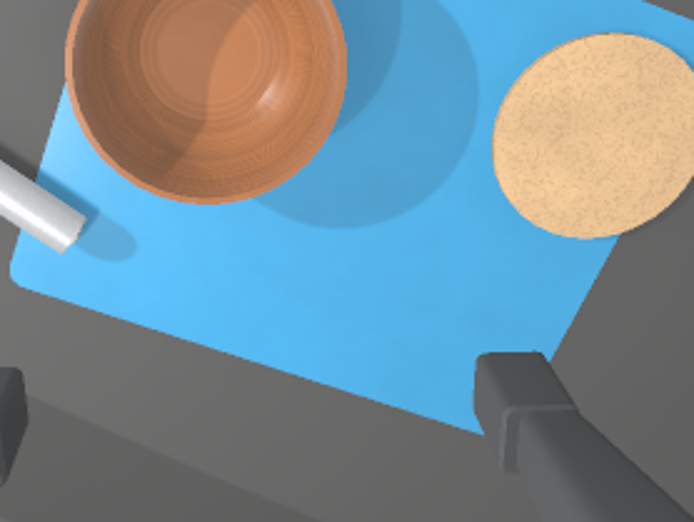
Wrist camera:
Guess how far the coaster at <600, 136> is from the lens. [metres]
~0.442 m

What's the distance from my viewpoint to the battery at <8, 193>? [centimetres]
~40.3 cm

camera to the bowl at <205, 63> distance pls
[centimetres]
~40.7 cm

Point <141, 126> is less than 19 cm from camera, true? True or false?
false

